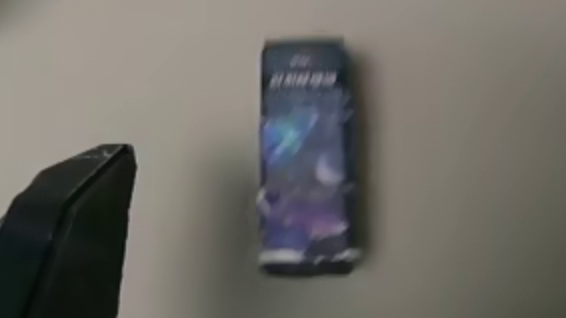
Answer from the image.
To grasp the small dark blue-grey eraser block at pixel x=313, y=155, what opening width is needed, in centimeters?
1.8
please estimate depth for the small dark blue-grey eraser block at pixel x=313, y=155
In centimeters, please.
14.5
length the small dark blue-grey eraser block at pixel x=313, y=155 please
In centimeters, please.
4.4
